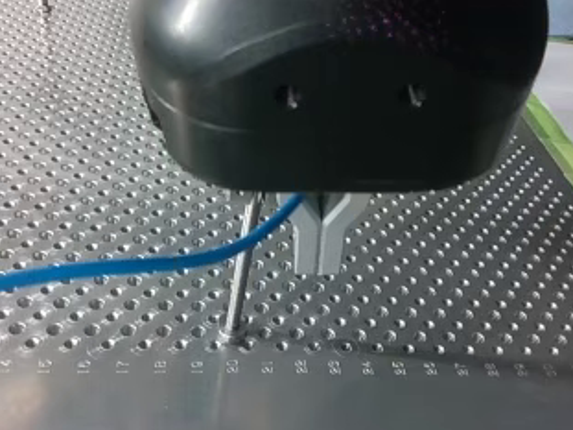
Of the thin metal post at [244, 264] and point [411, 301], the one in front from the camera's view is the thin metal post at [244, 264].
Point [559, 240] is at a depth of 46.6 centimeters.
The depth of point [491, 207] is 48.7 centimeters.
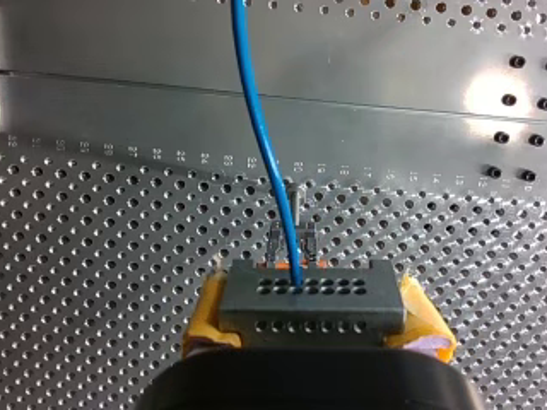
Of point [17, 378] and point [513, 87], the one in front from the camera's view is point [513, 87].
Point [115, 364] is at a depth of 50.5 centimeters.
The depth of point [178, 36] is 41.6 centimeters.
